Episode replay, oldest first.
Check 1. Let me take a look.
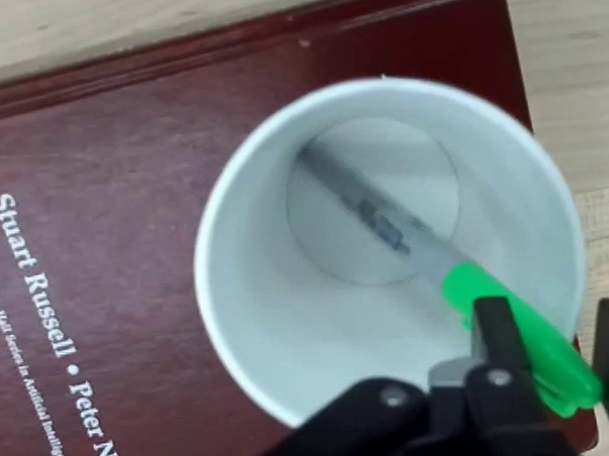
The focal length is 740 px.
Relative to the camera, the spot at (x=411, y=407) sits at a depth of 4 inches.
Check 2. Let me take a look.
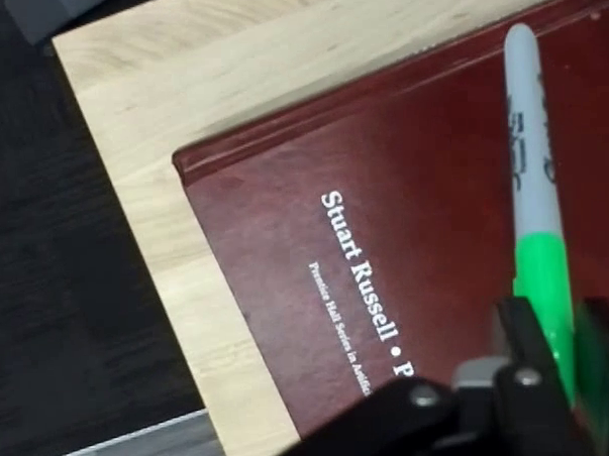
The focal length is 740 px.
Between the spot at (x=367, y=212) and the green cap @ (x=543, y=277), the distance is 5 inches.
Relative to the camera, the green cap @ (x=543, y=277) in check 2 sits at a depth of 7 inches.
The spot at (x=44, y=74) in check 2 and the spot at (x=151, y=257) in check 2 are 39 inches apart.
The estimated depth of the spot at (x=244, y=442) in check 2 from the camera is 14 inches.
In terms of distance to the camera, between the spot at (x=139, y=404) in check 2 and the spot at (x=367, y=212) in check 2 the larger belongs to the spot at (x=139, y=404) in check 2.
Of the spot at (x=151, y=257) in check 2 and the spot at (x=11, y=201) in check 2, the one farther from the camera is the spot at (x=11, y=201) in check 2.
